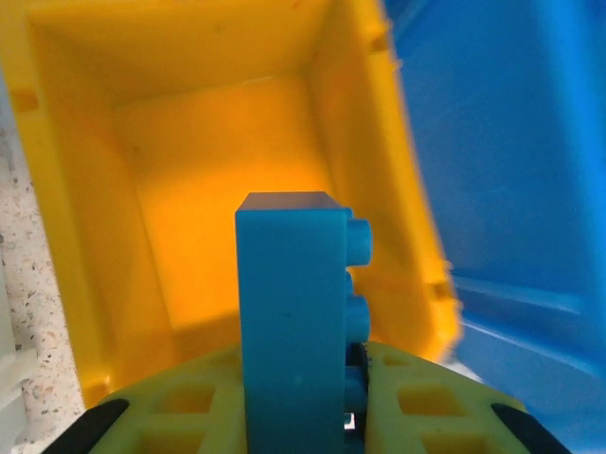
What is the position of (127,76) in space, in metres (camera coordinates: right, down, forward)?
(-0.073, -0.063, 0.152)

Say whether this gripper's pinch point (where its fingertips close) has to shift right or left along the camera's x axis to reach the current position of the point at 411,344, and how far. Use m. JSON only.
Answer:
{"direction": "right", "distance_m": 0.041}

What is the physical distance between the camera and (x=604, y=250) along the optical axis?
0.323ft

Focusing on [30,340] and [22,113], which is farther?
[30,340]

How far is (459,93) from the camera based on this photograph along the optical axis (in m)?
0.143

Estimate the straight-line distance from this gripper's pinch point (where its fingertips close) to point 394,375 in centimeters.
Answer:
2.9

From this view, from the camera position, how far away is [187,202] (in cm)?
18.5

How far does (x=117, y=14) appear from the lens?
0.379ft

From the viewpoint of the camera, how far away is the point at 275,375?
0.203 ft

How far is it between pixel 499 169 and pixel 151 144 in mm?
155

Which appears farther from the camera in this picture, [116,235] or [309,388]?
[116,235]

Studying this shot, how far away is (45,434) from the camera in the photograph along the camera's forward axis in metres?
0.173

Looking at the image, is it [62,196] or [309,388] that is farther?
[62,196]

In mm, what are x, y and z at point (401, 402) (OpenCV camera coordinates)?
(17, 31, 65)

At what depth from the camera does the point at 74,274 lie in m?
0.107

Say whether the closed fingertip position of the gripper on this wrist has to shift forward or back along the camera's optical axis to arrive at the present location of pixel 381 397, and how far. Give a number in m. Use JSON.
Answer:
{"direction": "back", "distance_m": 0.031}

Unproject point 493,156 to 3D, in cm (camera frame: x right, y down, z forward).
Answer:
(6.9, -2.5, 13.2)

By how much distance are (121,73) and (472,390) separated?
0.162m

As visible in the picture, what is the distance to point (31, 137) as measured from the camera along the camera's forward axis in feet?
0.345

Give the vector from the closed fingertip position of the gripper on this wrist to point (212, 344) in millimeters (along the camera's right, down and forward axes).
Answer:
(-47, 25, 92)

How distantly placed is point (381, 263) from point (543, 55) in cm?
8.9

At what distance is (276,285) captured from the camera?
59 mm

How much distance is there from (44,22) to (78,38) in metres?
0.012

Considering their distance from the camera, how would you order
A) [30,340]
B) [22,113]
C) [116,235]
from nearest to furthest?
[22,113] < [116,235] < [30,340]

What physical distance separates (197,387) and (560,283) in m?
0.108

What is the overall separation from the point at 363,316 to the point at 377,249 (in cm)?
9.0

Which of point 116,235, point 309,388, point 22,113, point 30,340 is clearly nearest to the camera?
point 309,388
